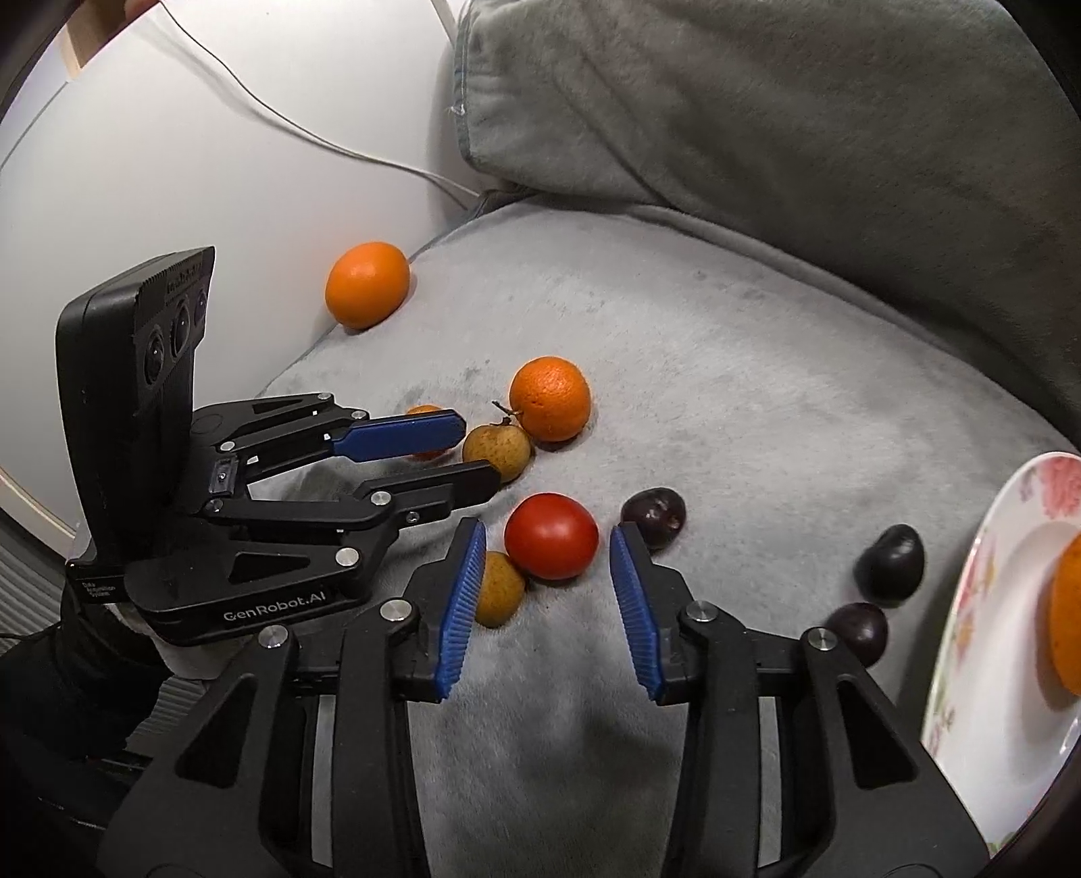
Held at the same distance in front of a wrist camera, which would block less of the view, the large orange @ [369, 279] or the glossy red tomato @ [549, 537]? Answer: the glossy red tomato
If a box is put right beside the large orange @ [369, 279] on its left-hand side in the picture, is it horizontally closer to the glossy red tomato @ [549, 537] than the large orange @ [369, 279] is? Answer: no
If the large orange @ [369, 279] drifted to the left in the image and the glossy red tomato @ [549, 537] didn't move, would the two get closer horizontally? Answer: no
If the two objects were actually the same size, which would look bigger in the image, the large orange @ [369, 279] or the tan fruit @ [500, 586]? Answer: the tan fruit
If someone claimed the glossy red tomato @ [549, 537] is larger than the large orange @ [369, 279], would they be in error? Answer: yes
Suppose the tan fruit @ [500, 586] and the large orange @ [369, 279] were aligned directly in front of the lens, one behind the other. Which would be hidden, the tan fruit @ [500, 586] or the large orange @ [369, 279]? Answer: the large orange
